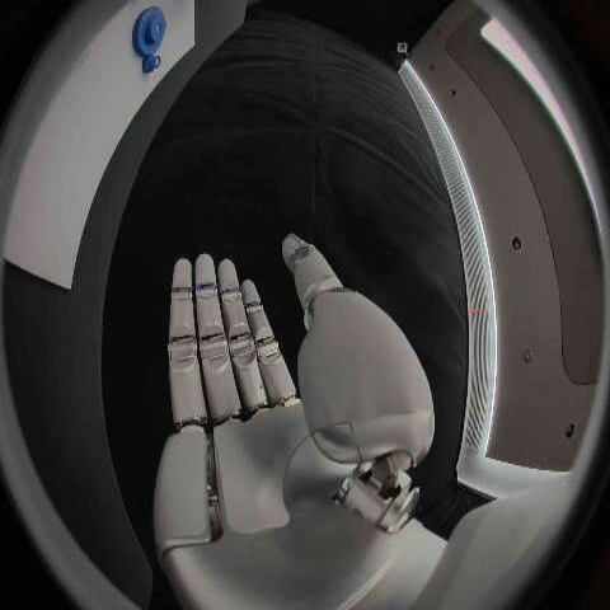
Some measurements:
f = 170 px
real distance the spot at (x=301, y=188) to the spot at (x=378, y=151) (cm): 62.9
depth of the spot at (x=304, y=126) (cm): 65.7
closer: the spot at (x=378, y=151) or the spot at (x=301, y=188): spot at (x=301, y=188)
depth of the spot at (x=339, y=189) (cm): 71.2
more remote of the spot at (x=352, y=188) and the spot at (x=416, y=139): spot at (x=416, y=139)
